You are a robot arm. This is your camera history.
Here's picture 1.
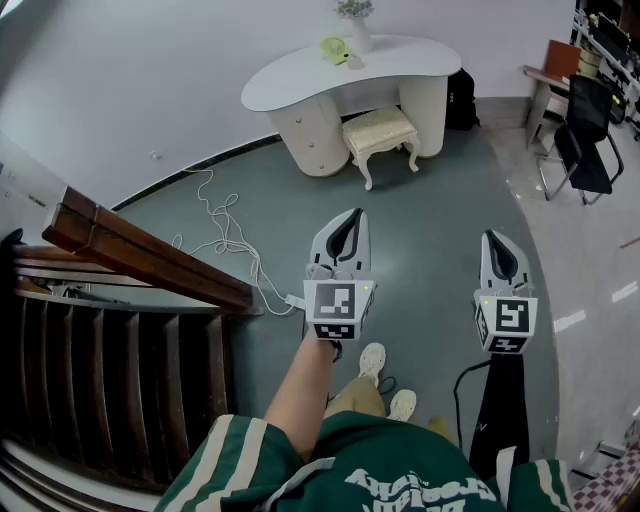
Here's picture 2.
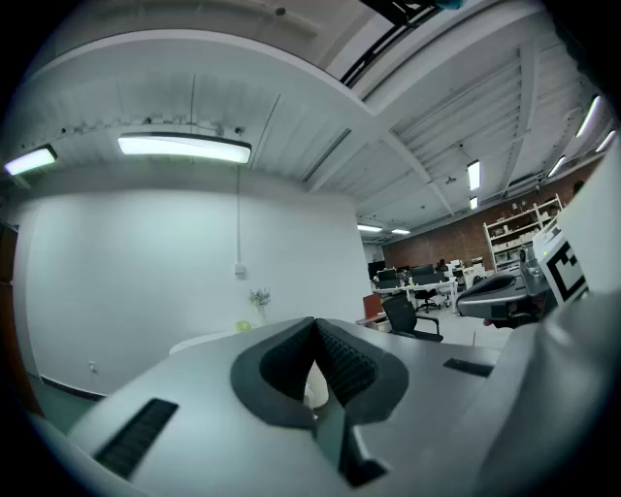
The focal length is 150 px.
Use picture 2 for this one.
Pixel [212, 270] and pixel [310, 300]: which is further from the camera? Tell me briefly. Pixel [310, 300].
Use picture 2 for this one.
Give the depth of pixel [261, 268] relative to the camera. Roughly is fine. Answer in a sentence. It's roughly 1.5 metres from the lens.
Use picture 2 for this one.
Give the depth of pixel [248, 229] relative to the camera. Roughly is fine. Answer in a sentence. It's about 1.5 metres away.
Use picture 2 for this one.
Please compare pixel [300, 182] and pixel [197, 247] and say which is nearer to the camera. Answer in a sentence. Pixel [197, 247] is the nearer one.
